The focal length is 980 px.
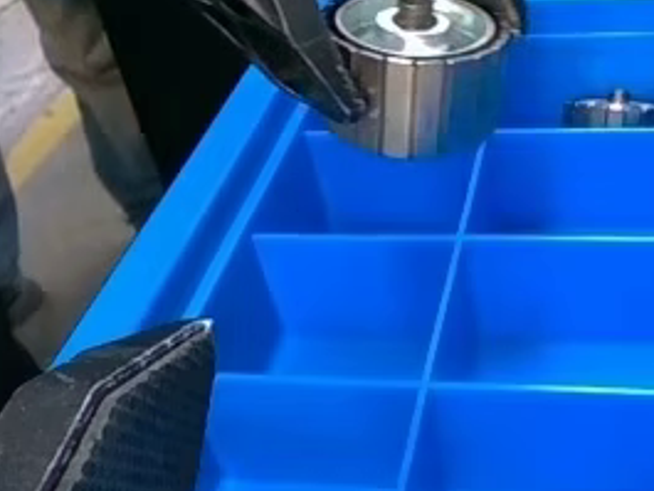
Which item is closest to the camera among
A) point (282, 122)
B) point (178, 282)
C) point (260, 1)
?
point (260, 1)

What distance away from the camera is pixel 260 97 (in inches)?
11.35

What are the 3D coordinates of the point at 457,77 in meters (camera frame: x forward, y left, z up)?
(0.157, -0.021, 0.027)

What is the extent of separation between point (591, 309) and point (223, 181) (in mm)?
100

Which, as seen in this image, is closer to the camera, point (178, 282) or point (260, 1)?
point (260, 1)

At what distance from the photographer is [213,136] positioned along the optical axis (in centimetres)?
27.4

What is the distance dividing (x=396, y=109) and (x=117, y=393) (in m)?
0.09

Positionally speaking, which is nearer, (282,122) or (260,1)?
(260,1)

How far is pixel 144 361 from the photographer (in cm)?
8.8

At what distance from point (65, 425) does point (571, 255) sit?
179mm

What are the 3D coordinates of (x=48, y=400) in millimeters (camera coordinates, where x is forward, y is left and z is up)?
(79, 22, -12)

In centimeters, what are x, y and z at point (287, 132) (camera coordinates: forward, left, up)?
(29.0, 1.2, 3.3)

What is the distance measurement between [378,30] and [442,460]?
10.2 centimetres

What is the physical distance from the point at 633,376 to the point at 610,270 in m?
0.03

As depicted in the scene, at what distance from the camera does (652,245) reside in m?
0.23

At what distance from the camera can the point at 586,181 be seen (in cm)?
26.8

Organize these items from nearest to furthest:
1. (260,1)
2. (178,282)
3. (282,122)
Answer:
(260,1) < (178,282) < (282,122)

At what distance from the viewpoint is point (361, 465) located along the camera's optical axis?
0.735 feet

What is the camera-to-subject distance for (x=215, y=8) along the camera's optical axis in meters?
0.16

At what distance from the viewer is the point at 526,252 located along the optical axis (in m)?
0.24

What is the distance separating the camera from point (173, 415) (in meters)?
0.09

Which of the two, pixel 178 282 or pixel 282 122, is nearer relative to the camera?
pixel 178 282

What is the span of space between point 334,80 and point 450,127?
0.03 m
